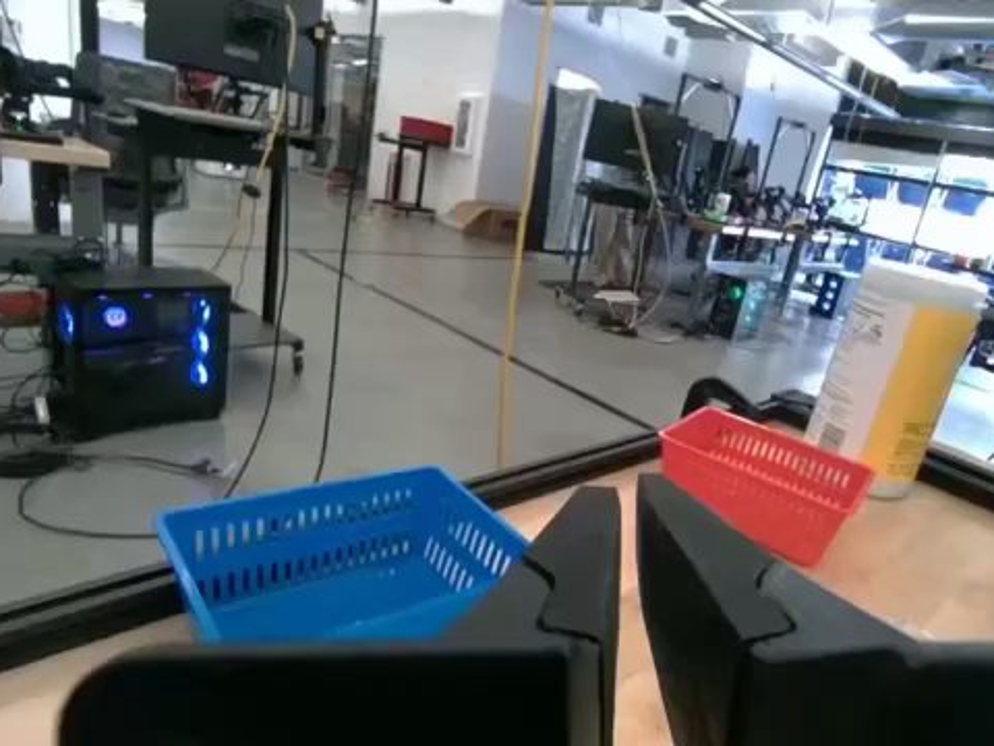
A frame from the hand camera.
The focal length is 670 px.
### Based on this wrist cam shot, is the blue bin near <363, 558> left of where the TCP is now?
Yes.

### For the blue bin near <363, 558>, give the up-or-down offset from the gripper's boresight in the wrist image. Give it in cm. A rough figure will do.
down by 17

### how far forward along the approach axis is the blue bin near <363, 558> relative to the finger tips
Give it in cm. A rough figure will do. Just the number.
22

